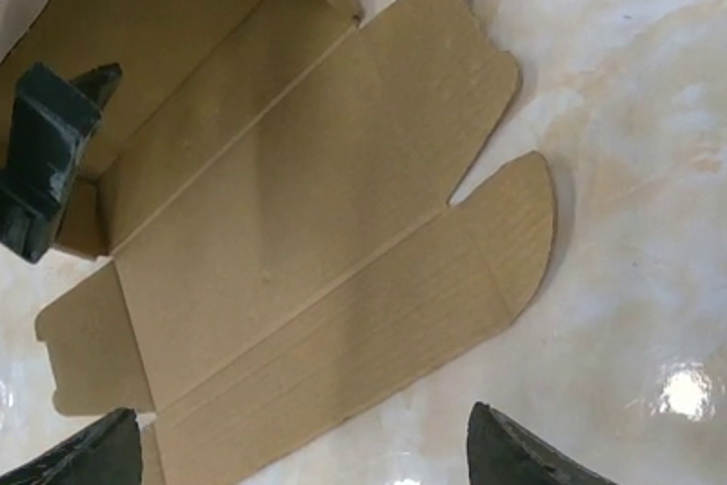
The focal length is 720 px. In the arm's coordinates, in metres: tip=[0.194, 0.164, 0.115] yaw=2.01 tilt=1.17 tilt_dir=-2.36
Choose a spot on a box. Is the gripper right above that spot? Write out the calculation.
Box: pixel (280, 155)
Going straight down, the gripper lands at: (512, 433)
Error right in the picture ~ -0.096 m
Error up in the picture ~ 0.119 m
Picture right, in the arm's axes = (cos(yaw), sin(yaw)) = (cos(2.01), sin(2.01)) = (-0.425, 0.905)
Picture up, in the arm's axes = (-sin(yaw), cos(yaw)) = (-0.905, -0.425)
Move = error right * picture right + error up * picture up = -0.096 * (-0.425, 0.905) + 0.119 * (-0.905, -0.425) = (-0.067, -0.137) m
Goal = tip + move = (0.194, 0.164) + (-0.067, -0.137) = (0.127, 0.027) m
Distance to move = sqrt((-0.067)**2 + (-0.137)**2) = 0.153 m
Lined up (within 0.02 m)? 0.153 >= 0.02, so no
